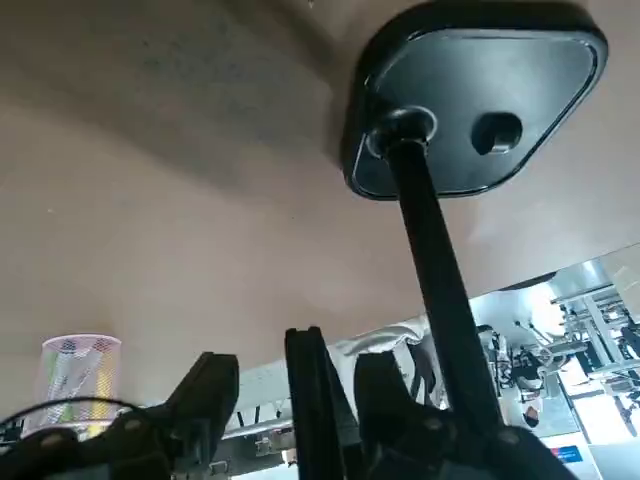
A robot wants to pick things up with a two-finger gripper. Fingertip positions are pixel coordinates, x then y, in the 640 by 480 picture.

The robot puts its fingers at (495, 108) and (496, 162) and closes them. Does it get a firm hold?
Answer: Yes

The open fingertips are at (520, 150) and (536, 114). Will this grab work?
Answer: No

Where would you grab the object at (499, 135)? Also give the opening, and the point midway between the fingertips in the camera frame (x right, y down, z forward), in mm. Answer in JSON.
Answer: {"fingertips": [[491, 168], [510, 97]], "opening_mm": 58, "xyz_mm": [101, -61, 218]}

